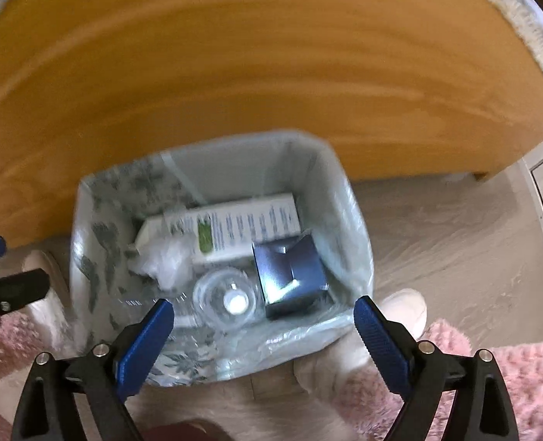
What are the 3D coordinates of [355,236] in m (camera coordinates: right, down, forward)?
(0.070, 0.013, 0.189)

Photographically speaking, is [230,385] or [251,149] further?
[230,385]

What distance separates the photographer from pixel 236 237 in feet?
0.918

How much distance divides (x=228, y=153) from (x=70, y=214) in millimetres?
246

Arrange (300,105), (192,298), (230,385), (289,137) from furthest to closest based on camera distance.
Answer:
(230,385) > (192,298) > (289,137) > (300,105)

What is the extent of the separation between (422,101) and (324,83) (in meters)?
0.113

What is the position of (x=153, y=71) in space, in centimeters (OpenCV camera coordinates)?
(-7.3, -9.6, 11.5)

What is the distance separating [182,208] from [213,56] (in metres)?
0.206

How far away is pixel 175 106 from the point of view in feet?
0.494

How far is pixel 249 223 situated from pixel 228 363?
16.3cm

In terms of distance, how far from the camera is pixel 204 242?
0.276 m

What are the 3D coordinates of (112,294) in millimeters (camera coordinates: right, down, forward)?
(-184, 84, 220)

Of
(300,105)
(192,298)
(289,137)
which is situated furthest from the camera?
(192,298)

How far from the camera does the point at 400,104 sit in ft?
0.611

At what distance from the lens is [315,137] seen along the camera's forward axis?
22.5 cm

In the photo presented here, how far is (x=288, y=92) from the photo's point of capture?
162 mm

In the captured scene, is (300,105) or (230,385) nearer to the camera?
(300,105)

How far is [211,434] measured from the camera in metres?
0.264

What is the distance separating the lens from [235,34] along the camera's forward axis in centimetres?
10.7

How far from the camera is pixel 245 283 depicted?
0.269 meters

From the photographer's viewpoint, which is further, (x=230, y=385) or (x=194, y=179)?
(x=230, y=385)

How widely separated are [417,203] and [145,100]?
19.47 inches

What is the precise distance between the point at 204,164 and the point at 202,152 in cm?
1.7
